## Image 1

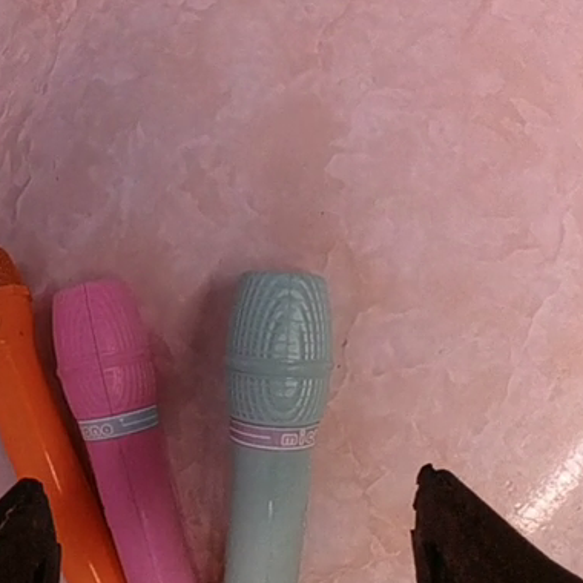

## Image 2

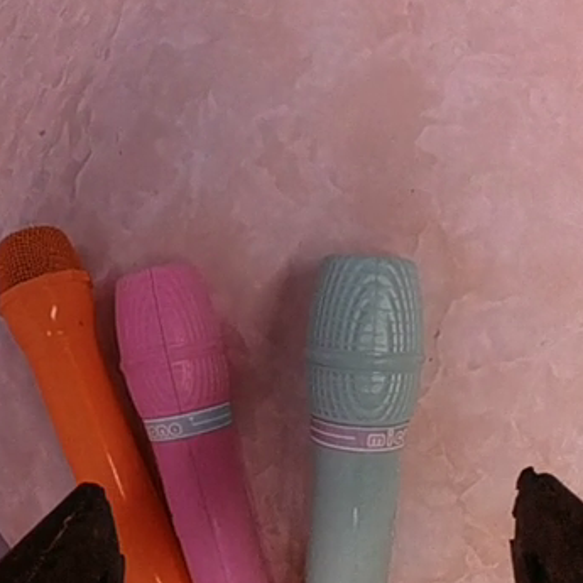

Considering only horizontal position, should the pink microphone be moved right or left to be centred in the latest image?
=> right
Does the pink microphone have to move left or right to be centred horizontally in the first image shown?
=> right
